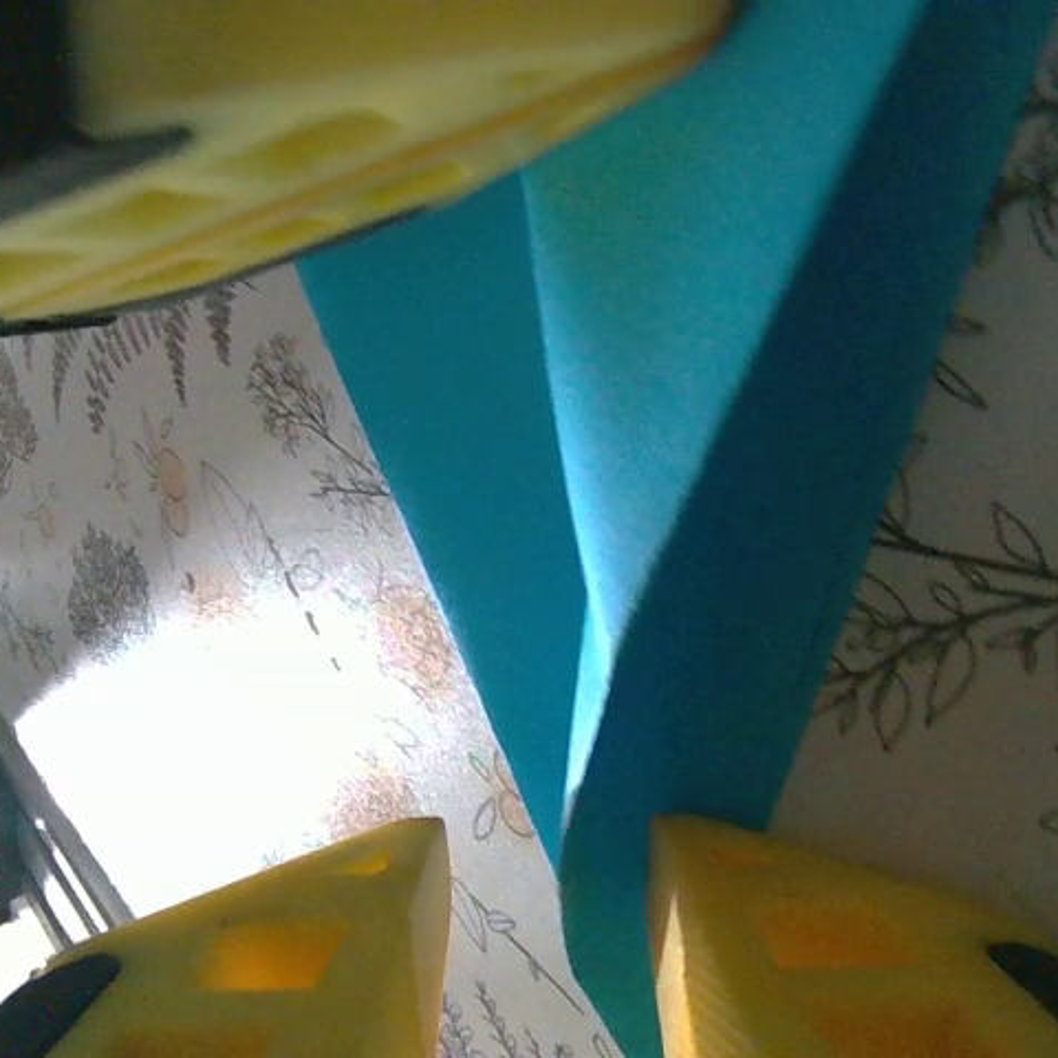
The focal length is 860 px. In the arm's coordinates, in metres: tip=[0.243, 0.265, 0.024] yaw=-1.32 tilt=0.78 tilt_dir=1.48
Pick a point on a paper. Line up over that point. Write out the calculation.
Paper: pixel (752, 375)
Going straight down, the gripper lands at: (574, 840)
Error right in the image ≈ 0.020 m
Error up in the image ≈ 0.052 m
Image right, in the arm's axes = (cos(yaw), sin(yaw)) = (cos(-1.32), sin(-1.32)) = (0.248, -0.969)
Image up, in the arm's axes = (-sin(yaw), cos(yaw)) = (0.969, 0.248)
Move = error right × image right + error up × image up = 0.020 × (0.248, -0.969) + 0.052 × (0.969, 0.248) = (0.055, -0.006) m
Target = tip + move = (0.243, 0.265) + (0.055, -0.006) = (0.298, 0.259) m
Distance to move = √(0.055² + (-0.006)²) = 0.055 m
Already lined up (within 0.02 m)? 0.055 ≥ 0.02, so no
